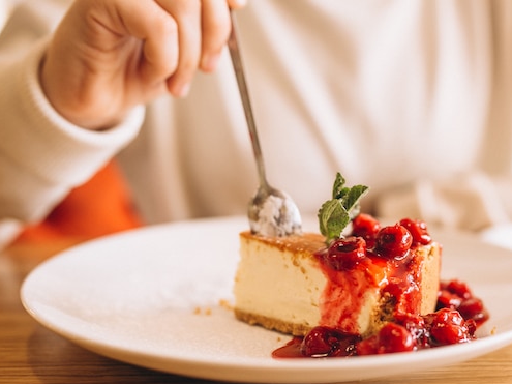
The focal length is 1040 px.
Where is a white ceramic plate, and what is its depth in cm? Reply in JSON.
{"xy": [204, 330], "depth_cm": 49.4}
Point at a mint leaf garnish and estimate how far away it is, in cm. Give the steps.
Position in the image: (339, 208)
Opposite edges: (327, 242), (355, 185)
Size in pixels = sqrt((355 - 327)**2 + (242 - 185)**2) = 64 px
True size ~ 2.9 cm
Distance = focal length * true size / size in pixels = 1040 * 2.9 / 64 = 47.1 cm
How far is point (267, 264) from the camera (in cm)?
52.6
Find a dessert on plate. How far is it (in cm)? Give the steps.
Position in the image: (352, 286)
Opposite edges: (238, 271), (480, 302)
Size in pixels = sqrt((480 - 238)**2 + (302 - 271)**2) = 244 px
True size ~ 11.4 cm
Distance = focal length * true size / size in pixels = 1040 * 11.4 / 244 = 48.6 cm
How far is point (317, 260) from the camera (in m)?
0.50
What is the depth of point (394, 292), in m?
0.48
